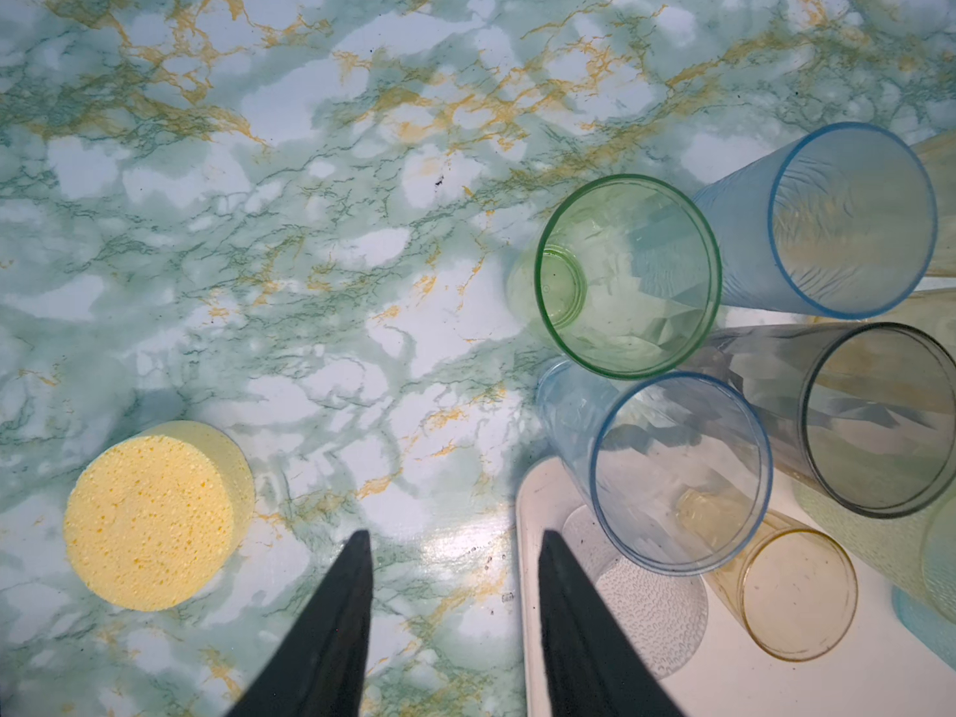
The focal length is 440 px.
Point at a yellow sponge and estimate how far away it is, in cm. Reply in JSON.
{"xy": [154, 514], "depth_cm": 27.4}
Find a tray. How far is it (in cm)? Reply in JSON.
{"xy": [762, 690], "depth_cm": 33.8}
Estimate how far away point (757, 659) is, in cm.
33.8
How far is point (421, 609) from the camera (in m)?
0.32
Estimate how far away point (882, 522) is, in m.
0.26
